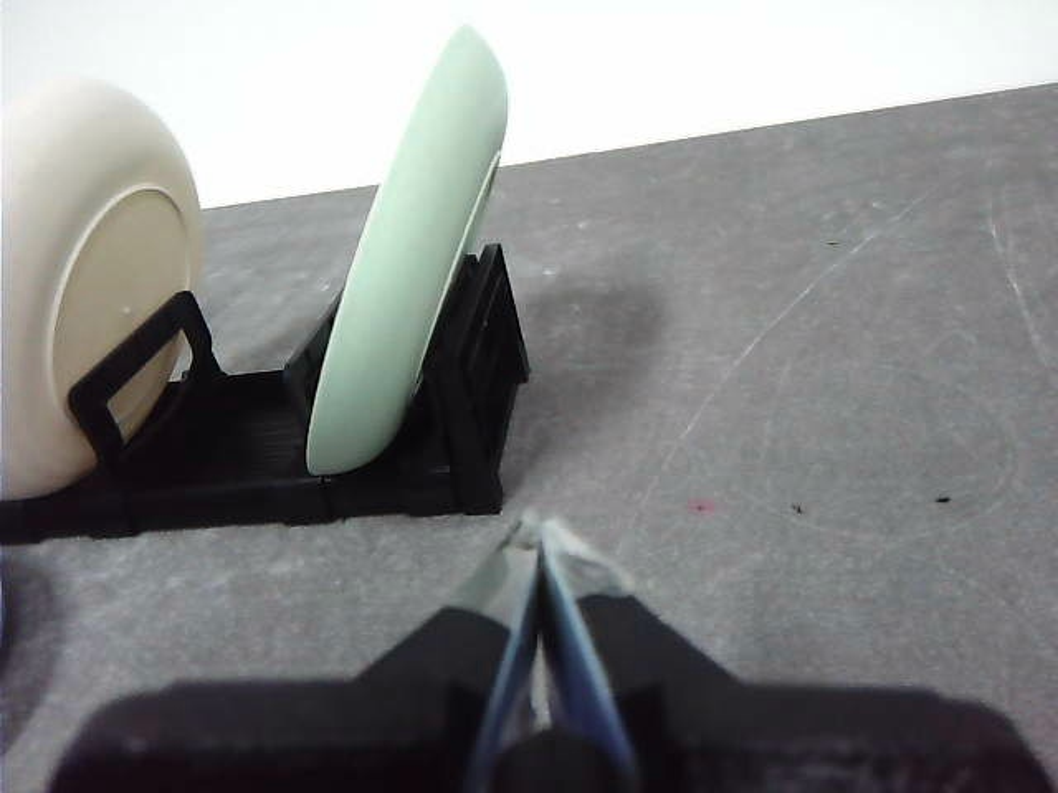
How long is the sage-green plate located at (432, 197) from one end to the other?
A) 0.107 m B) 0.447 m C) 0.277 m D) 0.172 m
D)
Tell me the distance from the viewpoint to the sage-green plate located at (432, 197).
A) 0.503 m B) 0.114 m C) 0.054 m D) 0.240 m
D)
